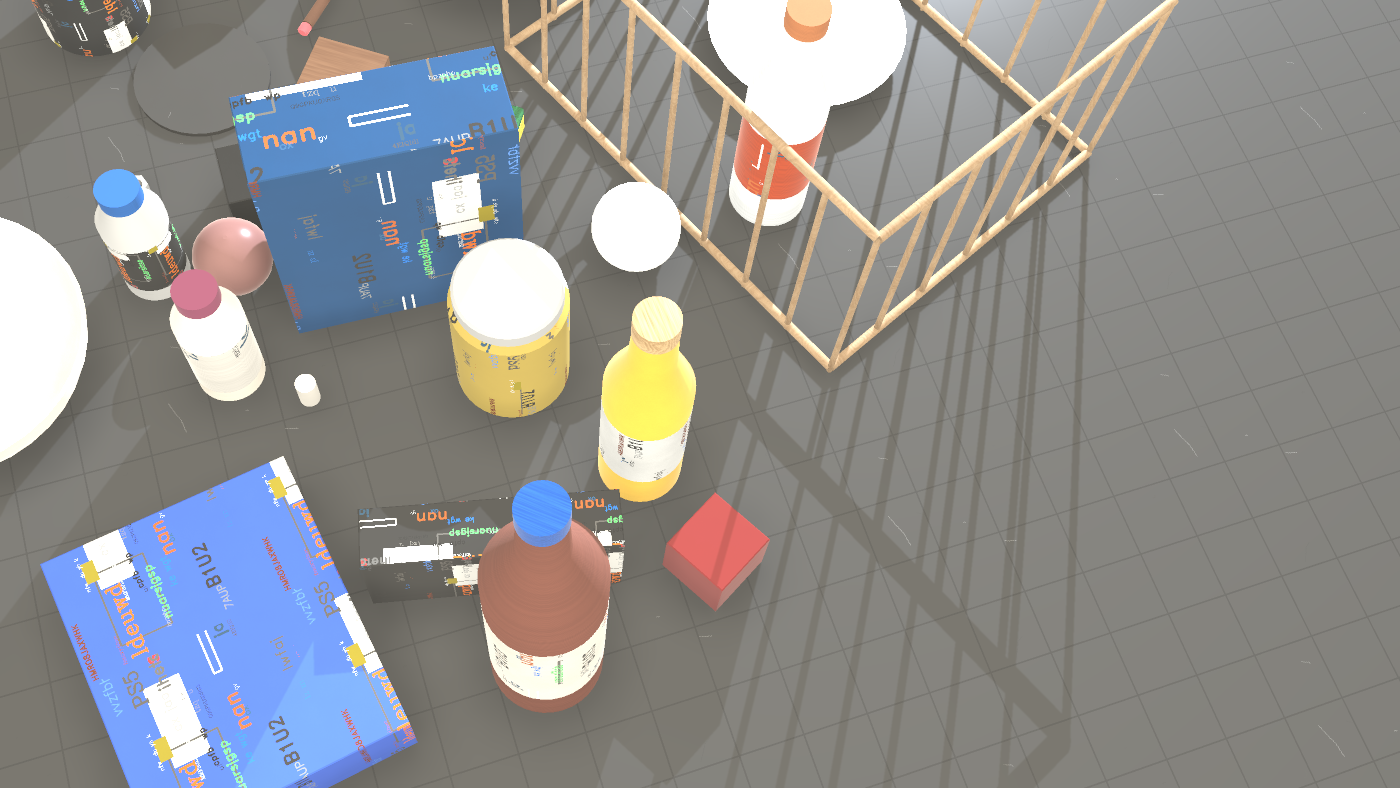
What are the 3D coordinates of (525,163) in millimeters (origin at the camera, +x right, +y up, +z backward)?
(-136, 180, -1215)

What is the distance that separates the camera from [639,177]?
3.967ft

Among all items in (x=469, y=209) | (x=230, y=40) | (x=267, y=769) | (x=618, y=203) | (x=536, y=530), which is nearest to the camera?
(x=536, y=530)

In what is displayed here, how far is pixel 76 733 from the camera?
3.326 feet

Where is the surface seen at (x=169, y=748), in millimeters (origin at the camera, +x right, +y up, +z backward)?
(-327, -218, -959)

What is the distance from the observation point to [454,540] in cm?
100.1

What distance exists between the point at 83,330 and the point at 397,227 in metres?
0.223

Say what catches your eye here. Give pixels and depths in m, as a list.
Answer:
- bottle (138, 234): 1.065 m
- coaster (198, 77): 1.218 m

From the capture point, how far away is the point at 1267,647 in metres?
1.104

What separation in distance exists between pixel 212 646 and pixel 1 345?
30.1cm

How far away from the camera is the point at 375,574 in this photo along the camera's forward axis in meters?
1.006

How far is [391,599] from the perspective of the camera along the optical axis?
3.477 ft

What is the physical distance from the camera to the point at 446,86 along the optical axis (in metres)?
0.991

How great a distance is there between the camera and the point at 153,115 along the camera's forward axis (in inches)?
47.27

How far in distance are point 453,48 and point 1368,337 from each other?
75.7 cm

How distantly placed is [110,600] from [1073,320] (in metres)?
0.719

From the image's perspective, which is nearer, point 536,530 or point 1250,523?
point 536,530

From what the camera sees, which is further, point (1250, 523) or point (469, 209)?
point (1250, 523)
